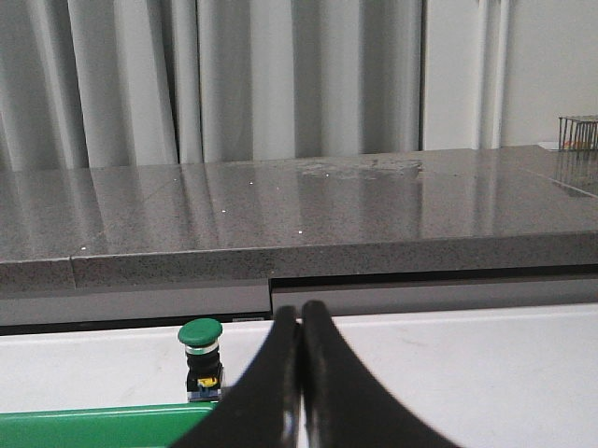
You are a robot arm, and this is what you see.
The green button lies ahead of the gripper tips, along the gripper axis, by 24.2 cm.
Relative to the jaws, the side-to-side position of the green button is 8.8 cm left.
